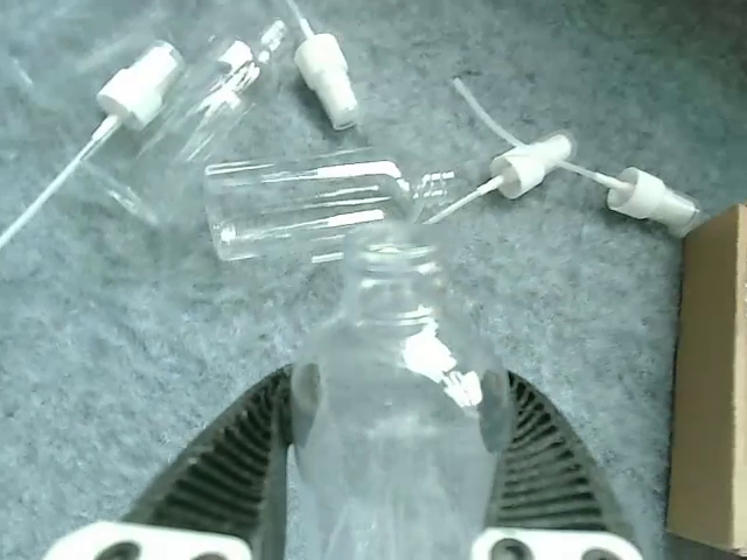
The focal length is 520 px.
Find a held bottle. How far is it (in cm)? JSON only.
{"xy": [398, 466], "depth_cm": 10.3}
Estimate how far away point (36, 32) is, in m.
0.27
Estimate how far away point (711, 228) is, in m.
0.27
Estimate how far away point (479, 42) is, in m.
0.30
